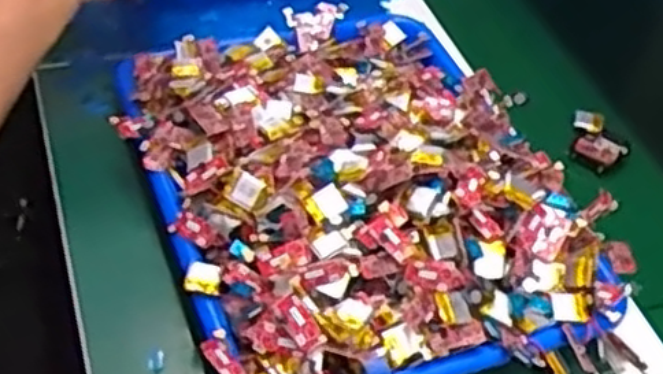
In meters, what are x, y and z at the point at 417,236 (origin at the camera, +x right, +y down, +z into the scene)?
(0.048, 0.028, 0.512)

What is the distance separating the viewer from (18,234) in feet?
2.54

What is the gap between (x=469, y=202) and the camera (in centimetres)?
52.7

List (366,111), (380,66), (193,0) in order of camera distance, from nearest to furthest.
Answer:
(366,111)
(380,66)
(193,0)

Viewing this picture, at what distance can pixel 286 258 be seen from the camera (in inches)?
19.95

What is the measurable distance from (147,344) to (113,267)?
0.267ft

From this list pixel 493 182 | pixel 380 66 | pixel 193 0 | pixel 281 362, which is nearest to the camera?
pixel 281 362

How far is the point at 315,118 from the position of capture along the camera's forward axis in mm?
589

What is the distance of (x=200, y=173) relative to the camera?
0.56 m

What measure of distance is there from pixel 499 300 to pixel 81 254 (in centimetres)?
29.5

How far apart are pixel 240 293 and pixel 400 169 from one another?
11.4cm

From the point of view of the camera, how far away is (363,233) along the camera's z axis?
0.51 meters

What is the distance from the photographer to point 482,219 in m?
0.53

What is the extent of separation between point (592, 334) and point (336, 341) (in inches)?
6.01

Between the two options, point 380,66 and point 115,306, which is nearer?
point 115,306

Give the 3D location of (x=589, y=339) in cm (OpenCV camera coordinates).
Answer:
(14.8, 8.7, 51.9)

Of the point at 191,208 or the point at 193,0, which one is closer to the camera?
the point at 191,208

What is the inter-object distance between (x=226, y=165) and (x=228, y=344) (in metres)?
0.12

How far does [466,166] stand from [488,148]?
34 mm

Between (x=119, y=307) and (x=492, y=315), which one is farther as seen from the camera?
(x=119, y=307)

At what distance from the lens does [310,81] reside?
64.1cm

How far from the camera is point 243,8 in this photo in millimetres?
781

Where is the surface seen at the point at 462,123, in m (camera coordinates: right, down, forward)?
(0.082, -0.039, 0.571)
